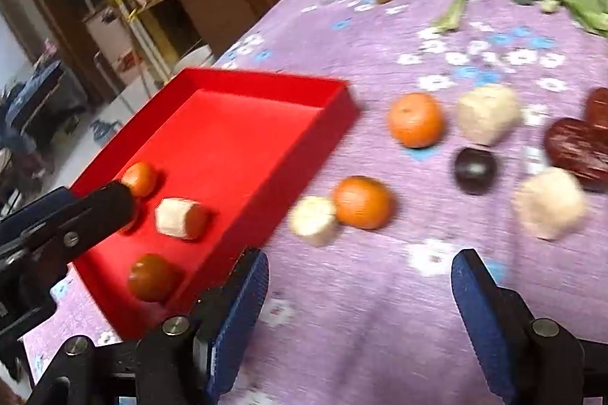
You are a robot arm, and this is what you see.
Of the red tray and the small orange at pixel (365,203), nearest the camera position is the small orange.
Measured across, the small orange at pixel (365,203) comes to 3 cm.
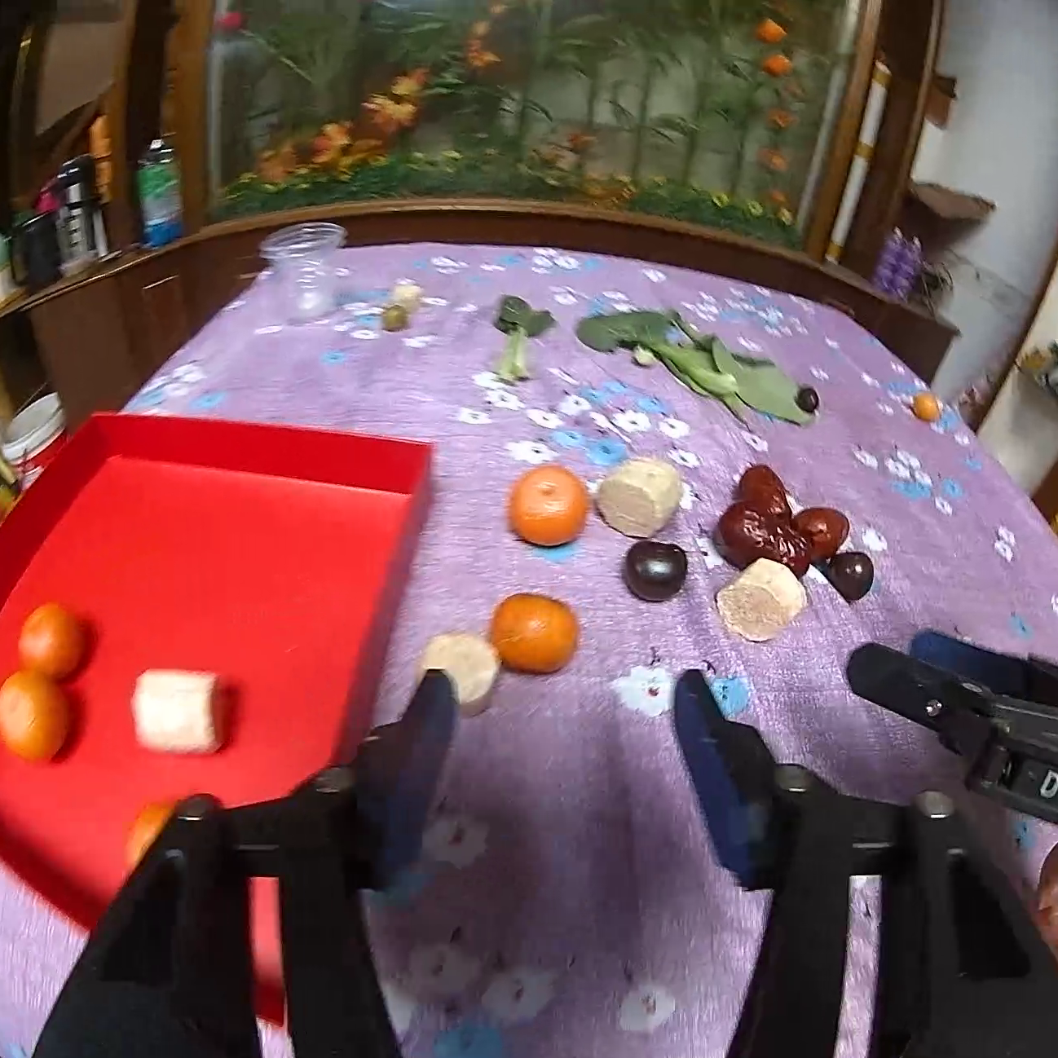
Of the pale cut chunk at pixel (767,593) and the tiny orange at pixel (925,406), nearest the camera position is the pale cut chunk.
